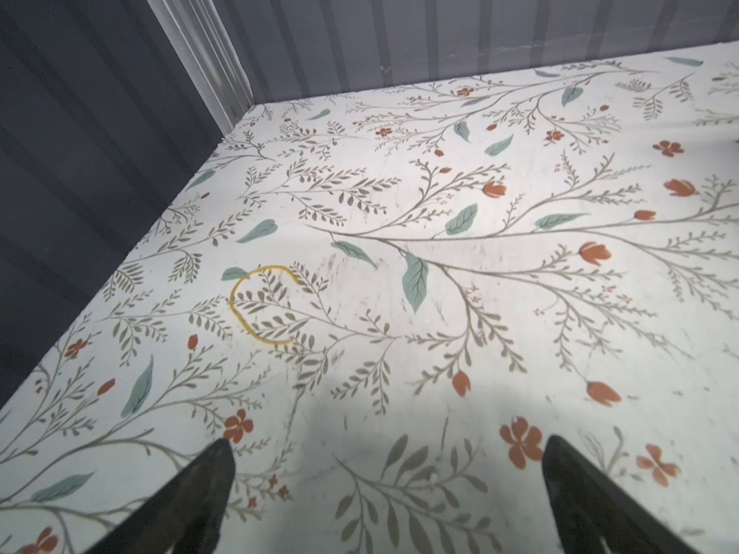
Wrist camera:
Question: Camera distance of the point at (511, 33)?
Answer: Roughly 326 mm

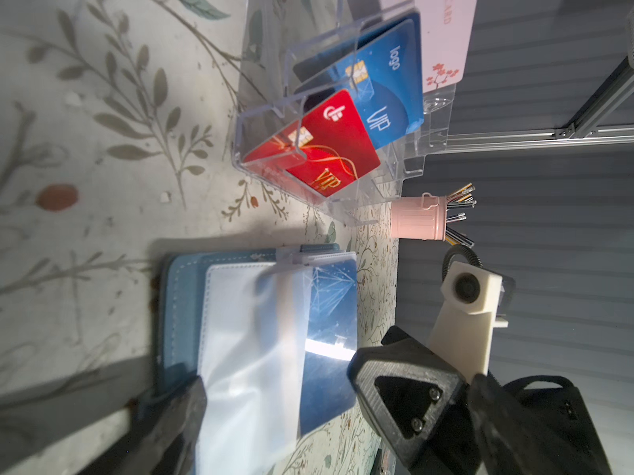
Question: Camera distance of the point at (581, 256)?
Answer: Roughly 632 mm

